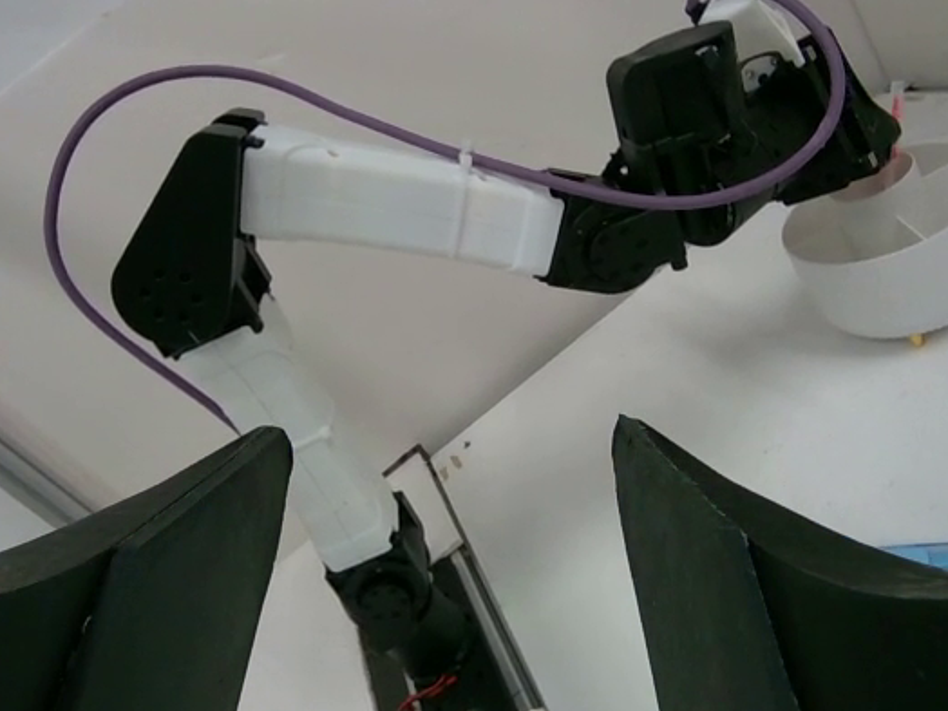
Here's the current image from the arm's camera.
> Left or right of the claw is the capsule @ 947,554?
right
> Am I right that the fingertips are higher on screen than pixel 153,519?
yes
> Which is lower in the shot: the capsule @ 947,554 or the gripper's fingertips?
the capsule @ 947,554
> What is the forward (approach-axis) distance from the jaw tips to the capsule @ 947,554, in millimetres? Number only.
83
